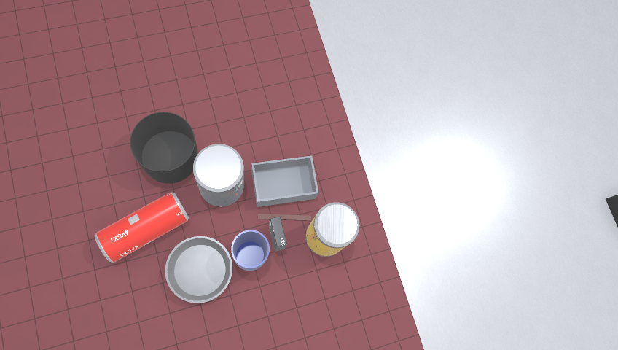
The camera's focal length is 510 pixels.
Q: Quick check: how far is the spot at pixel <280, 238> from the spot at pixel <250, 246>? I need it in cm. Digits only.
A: 7.2
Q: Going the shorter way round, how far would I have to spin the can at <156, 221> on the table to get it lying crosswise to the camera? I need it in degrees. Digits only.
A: 32
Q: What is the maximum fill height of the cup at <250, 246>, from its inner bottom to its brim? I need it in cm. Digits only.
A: 7.8
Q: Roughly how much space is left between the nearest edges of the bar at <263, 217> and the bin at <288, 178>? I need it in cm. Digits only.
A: 1.2
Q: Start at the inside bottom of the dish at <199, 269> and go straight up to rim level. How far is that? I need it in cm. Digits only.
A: 1.8
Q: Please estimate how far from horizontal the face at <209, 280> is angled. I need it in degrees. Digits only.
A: 0
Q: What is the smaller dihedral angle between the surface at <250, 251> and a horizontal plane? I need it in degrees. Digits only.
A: 0
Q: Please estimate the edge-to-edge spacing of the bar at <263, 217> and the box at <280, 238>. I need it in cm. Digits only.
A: 0.5
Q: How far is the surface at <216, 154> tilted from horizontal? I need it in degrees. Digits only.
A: 0
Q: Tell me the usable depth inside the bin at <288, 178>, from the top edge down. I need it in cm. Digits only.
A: 3.7
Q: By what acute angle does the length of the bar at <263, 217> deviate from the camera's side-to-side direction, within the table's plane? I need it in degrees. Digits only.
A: 1
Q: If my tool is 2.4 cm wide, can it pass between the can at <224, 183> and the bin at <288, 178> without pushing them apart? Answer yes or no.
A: no
